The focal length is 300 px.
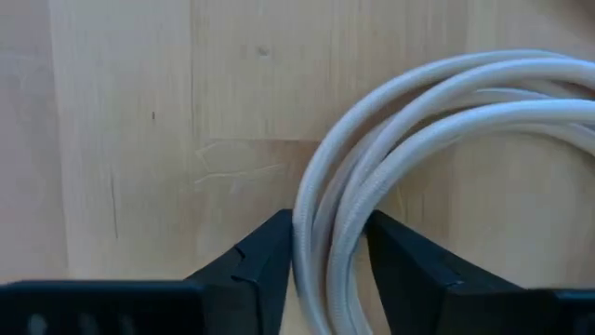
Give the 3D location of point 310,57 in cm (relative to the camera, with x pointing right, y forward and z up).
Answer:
(0.3, 9.1, 3.4)

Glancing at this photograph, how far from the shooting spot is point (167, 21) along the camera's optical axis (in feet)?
0.293

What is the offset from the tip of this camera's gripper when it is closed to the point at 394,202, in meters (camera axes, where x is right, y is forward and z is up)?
(0.022, -0.009, 0.008)

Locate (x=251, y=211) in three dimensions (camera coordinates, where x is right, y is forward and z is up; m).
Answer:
(-0.016, 0.097, -0.013)

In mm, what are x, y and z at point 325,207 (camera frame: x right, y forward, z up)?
(8, 98, -12)

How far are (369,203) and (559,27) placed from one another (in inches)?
3.08

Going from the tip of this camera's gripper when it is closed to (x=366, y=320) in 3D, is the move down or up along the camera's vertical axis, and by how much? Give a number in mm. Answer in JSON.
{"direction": "down", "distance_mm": 33}

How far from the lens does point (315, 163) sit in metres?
0.094

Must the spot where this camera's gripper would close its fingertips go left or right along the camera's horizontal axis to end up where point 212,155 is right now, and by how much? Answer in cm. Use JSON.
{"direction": "left", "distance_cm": 3.8}

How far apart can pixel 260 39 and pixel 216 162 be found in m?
0.040

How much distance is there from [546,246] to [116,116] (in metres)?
0.146

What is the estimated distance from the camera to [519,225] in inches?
3.99

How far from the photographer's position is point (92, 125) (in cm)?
9.2

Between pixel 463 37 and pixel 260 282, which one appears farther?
pixel 463 37

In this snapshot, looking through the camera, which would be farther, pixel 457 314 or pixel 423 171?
pixel 423 171

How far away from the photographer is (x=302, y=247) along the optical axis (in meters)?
0.095

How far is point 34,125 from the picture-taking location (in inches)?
3.59

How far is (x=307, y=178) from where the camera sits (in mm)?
95

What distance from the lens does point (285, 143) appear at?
94 millimetres

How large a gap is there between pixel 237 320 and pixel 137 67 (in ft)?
0.265

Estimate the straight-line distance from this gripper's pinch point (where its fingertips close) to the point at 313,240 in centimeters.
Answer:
1.3

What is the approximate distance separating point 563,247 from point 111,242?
0.151 m

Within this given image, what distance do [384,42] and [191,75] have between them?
5.9 cm

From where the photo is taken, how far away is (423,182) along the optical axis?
100 mm

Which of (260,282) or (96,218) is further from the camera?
(96,218)
